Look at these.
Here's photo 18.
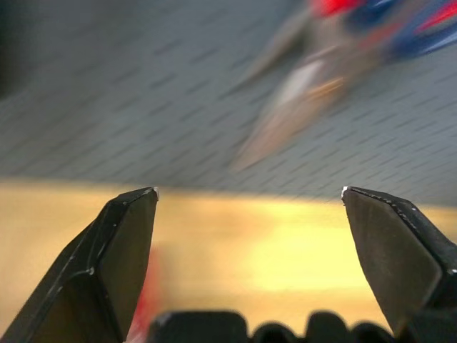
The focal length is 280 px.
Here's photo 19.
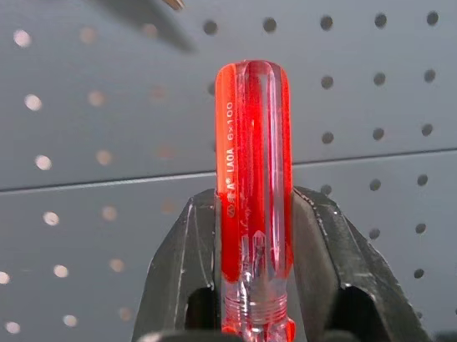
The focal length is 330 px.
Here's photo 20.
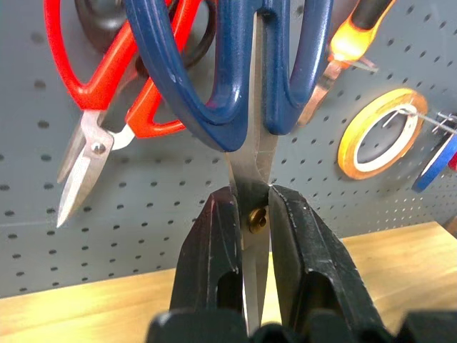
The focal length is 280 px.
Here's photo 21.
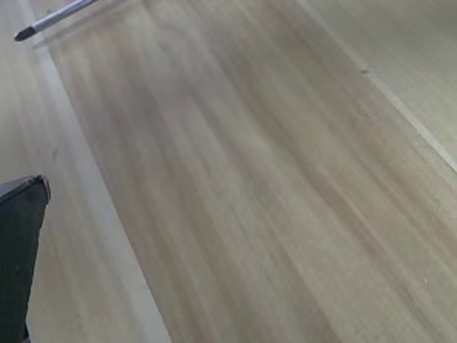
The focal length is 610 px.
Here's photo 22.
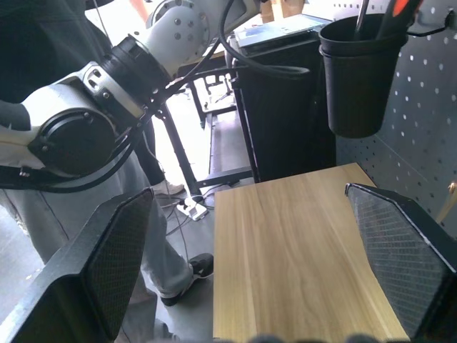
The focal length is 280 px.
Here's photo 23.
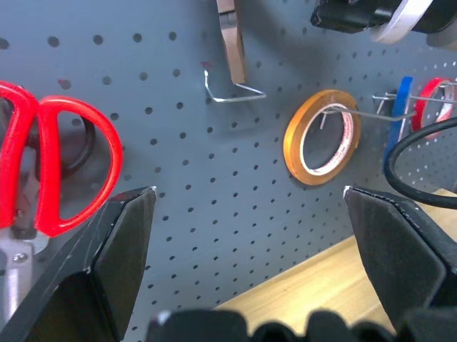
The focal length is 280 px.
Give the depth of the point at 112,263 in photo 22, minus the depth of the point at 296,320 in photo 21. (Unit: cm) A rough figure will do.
-17
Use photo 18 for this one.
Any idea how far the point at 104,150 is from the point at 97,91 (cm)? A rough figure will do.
6
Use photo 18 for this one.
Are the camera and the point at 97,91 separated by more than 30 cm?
no
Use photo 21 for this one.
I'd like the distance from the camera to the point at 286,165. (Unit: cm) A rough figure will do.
28
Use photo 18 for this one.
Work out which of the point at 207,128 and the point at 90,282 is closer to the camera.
point at 90,282
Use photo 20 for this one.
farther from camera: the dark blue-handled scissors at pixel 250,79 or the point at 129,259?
point at 129,259
